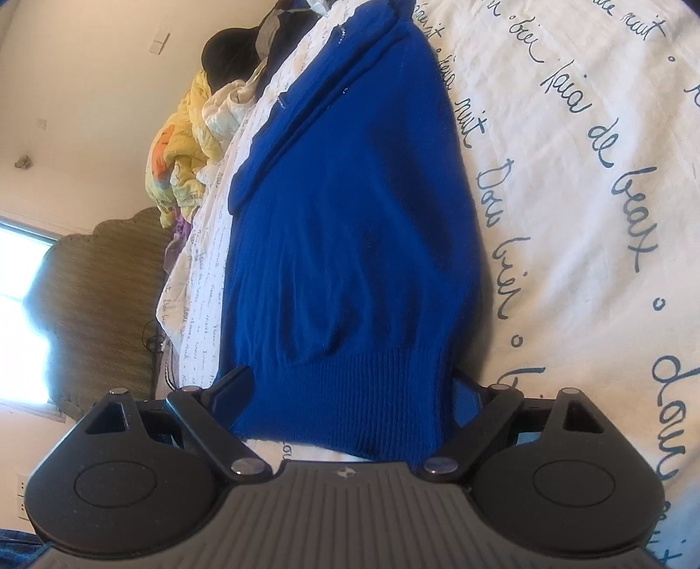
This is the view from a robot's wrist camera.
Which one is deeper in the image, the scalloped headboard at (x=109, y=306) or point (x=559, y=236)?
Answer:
The scalloped headboard at (x=109, y=306)
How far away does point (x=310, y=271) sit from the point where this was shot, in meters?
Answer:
0.269 meters
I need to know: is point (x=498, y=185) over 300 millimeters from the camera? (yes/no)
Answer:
No
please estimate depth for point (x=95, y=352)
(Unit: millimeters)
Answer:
1322 millimeters
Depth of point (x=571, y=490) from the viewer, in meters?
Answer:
0.041 meters
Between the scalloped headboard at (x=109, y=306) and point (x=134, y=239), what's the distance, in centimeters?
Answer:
52.4 centimeters
